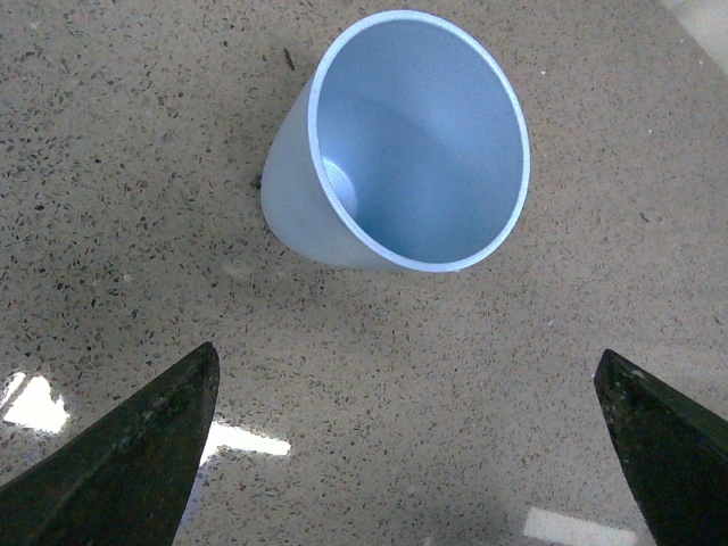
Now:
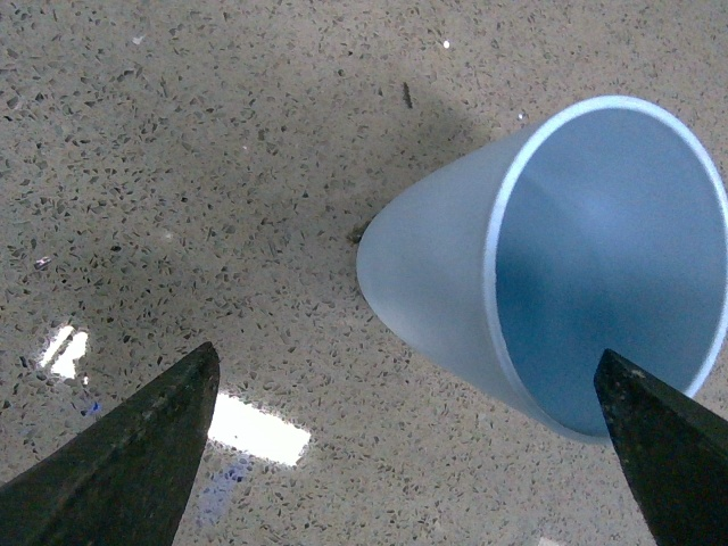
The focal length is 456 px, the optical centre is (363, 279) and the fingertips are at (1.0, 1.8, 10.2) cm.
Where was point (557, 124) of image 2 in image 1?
[342, 44]
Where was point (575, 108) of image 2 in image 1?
[354, 27]
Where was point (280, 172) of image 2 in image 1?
[182, 132]
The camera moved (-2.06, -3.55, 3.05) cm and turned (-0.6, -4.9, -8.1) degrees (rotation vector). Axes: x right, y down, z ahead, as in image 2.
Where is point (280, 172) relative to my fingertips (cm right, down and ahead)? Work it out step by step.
Same point in image 1: (182, 132)
Lens distortion: small
With the camera's turn undone = (182, 132) rotated by (0.6, 4.9, 8.1) degrees = (247, 110)
Shift in y = 110 - 172 = -62 px
Pixels from centre = 110 - 279 = -169 px
Depth = (focal length * move down - pixels from centre * move ahead) / shift = (456 * (-3.55) - (-169) * 3.05) / (-62) = (-1618.8 - (-515.45)) / (-62) = -1103.35 / (-62) = 17.8 cm
Right of the camera = (x - centre x) * depth / focal length = (280 - 363) * 17.8 / 456 = -3.2 cm
Down from the camera = (y - centre y) * depth / focal length = (172 - 279) * 17.8 / 456 = -4.2 cm
Offset = (right, down, depth) - fingertips = (-3.2, -4.2, 17.8) - (1.0, 1.8, 10.2) = (-4.2, -6.0, 7.6) cm
Would closing now pinch that exact spot? no
